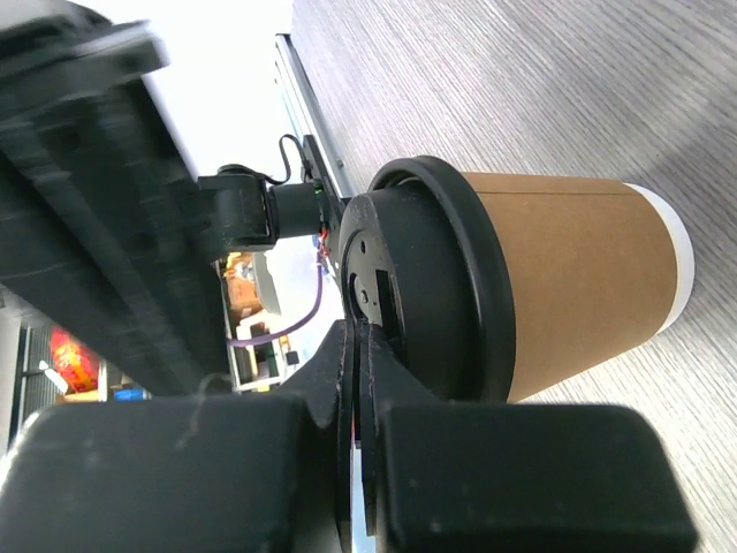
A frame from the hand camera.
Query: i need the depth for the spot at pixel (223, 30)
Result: ~638 millimetres
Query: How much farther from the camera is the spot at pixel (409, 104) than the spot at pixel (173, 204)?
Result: ~199 millimetres
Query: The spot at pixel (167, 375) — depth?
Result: ~129 millimetres
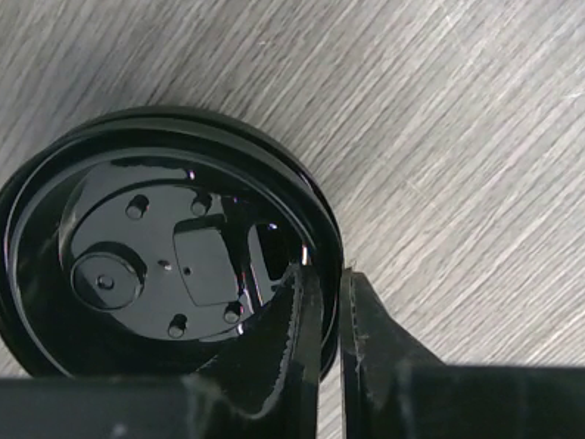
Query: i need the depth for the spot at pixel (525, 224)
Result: ~173 millimetres
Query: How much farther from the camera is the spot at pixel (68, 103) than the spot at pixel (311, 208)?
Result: ~24 millimetres
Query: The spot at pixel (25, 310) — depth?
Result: ~153 millimetres
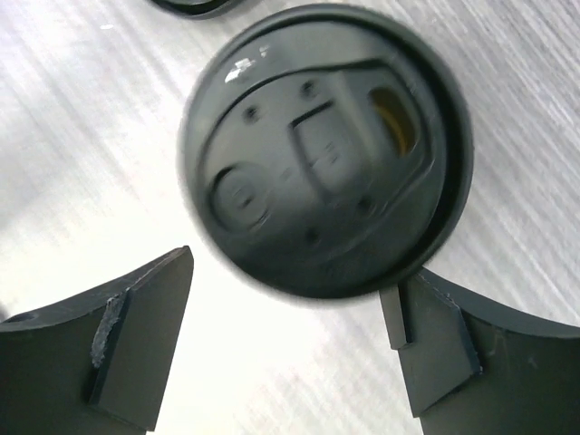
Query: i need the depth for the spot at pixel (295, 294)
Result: ~103 millimetres
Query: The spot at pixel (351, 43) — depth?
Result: ~87 millimetres
